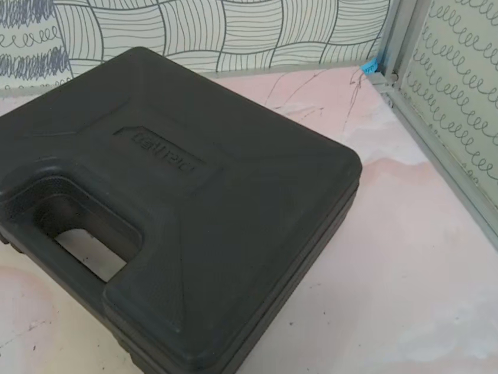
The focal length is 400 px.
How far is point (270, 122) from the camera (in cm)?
29.1
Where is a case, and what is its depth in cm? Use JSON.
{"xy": [144, 157], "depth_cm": 26.2}
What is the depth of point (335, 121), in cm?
40.5
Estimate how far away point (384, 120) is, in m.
0.41
